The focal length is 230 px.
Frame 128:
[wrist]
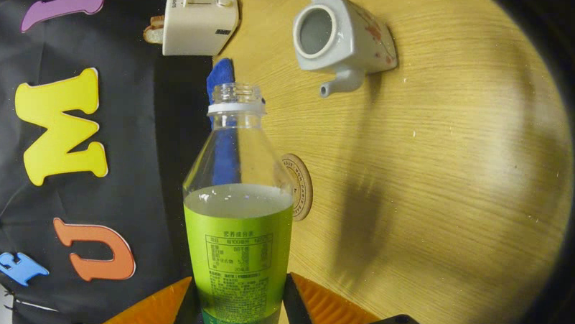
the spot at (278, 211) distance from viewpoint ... 3.9 inches
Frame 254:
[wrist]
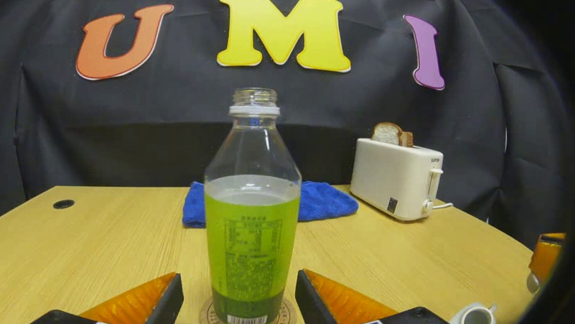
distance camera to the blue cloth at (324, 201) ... 16.7 inches
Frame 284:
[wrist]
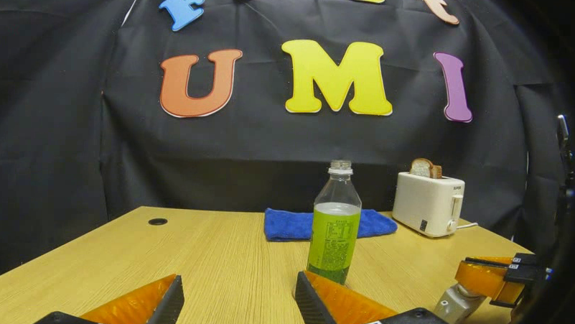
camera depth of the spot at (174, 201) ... 25.3 inches
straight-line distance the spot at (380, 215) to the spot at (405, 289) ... 12.7 inches
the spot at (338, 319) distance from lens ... 3.4 inches
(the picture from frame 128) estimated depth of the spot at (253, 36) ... 13.9 inches
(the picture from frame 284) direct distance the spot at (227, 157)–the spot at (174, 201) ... 9.3 inches
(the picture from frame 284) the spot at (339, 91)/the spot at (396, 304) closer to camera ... the spot at (396, 304)
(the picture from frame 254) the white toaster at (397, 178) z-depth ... 15.6 inches
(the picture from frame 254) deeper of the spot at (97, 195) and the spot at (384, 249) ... the spot at (97, 195)
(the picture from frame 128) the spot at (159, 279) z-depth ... 23.0 inches
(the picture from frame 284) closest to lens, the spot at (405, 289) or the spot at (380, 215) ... the spot at (405, 289)
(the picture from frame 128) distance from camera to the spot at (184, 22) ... 12.9 inches
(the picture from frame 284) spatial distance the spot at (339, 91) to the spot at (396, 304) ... 24.0 inches
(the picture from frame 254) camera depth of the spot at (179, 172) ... 19.1 inches
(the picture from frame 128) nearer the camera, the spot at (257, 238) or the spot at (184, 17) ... the spot at (257, 238)
